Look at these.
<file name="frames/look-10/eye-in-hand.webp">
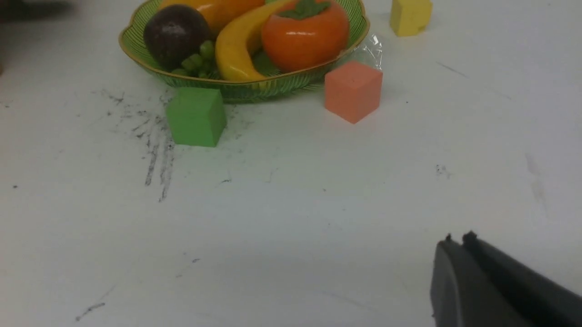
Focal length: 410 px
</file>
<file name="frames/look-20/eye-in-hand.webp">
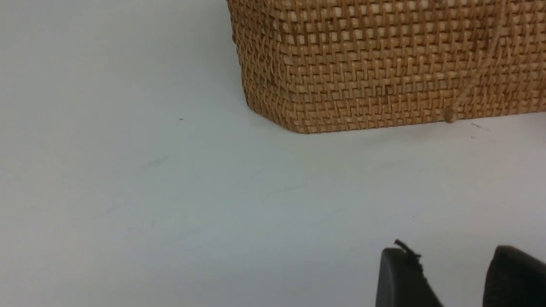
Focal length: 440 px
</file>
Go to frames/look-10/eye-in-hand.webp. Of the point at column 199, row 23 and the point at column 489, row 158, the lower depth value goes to the point at column 489, row 158.
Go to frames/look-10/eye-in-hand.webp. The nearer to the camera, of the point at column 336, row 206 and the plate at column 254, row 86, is the point at column 336, row 206.
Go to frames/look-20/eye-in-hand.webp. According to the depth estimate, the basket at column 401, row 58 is 290 mm from the camera.
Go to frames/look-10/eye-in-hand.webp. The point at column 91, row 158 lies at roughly 340 mm from the camera.
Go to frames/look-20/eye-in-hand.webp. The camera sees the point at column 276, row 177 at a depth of 307 mm.
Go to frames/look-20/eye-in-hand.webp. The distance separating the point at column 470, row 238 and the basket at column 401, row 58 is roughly 120 mm.
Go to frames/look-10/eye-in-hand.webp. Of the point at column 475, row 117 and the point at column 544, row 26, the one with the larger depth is the point at column 544, row 26.
